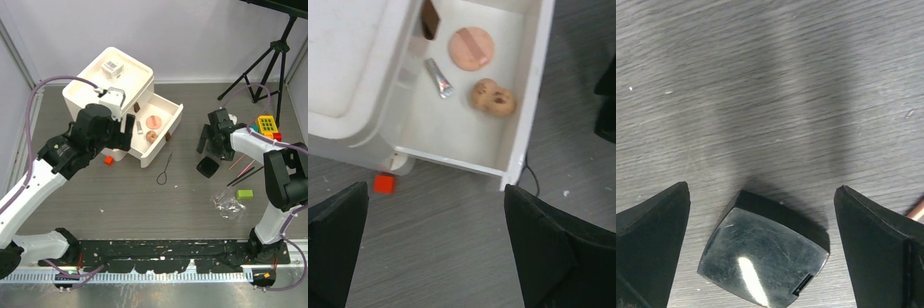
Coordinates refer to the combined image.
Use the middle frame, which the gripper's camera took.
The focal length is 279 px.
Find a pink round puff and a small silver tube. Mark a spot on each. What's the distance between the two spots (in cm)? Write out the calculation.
Pink round puff: pixel (471, 48), depth ≈ 35.6 cm
Small silver tube: pixel (439, 78), depth ≈ 35.4 cm
Difference across the image ≈ 5.5 cm
Depth difference = 35.6 − 35.4 = 0.2 cm
Total distance = √(difference across the image² + depth difference²) = √(5.5² + 0.2²) = 5.5 cm
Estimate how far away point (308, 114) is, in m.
0.182
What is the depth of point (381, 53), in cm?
19.7
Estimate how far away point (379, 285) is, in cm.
40.3
